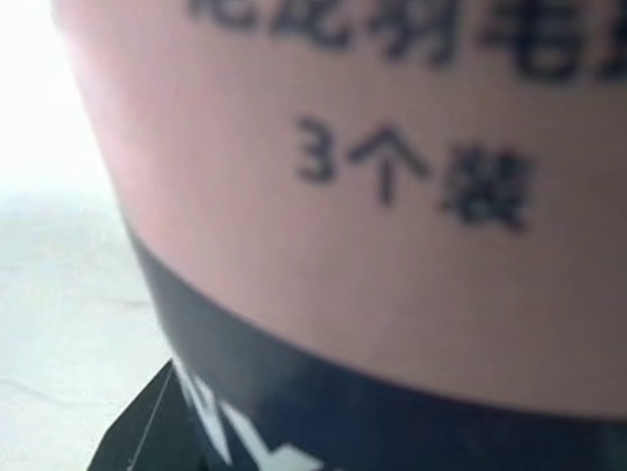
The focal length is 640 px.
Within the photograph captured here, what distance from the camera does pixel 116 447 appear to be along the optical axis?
0.066m

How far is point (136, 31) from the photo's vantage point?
0.157 feet

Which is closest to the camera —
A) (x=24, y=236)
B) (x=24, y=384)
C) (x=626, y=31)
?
(x=626, y=31)

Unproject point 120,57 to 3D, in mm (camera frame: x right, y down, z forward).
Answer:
(-14, -13, 50)

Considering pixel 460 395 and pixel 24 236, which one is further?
pixel 24 236

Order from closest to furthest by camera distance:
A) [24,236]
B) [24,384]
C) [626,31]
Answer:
[626,31] → [24,384] → [24,236]

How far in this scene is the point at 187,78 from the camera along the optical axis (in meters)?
0.047

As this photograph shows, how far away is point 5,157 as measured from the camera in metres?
0.206

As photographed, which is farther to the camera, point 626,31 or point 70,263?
point 70,263

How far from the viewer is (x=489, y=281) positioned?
0.142 ft

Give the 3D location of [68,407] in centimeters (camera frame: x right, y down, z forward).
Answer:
(-4.9, 3.5, 13.2)

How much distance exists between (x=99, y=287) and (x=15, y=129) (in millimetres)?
87

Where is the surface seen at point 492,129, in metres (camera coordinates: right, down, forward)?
(0.011, -0.007, 0.039)

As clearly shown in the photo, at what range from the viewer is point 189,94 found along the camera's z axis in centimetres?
4.7

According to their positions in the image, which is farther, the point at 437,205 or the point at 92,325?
the point at 92,325

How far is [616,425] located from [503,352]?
11 mm

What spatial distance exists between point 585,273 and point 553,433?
15mm

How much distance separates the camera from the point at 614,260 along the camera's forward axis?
0.040 meters

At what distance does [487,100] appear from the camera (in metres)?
0.039

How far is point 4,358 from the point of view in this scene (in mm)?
143

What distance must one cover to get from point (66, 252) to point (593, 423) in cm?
15.1

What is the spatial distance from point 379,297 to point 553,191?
0.049ft
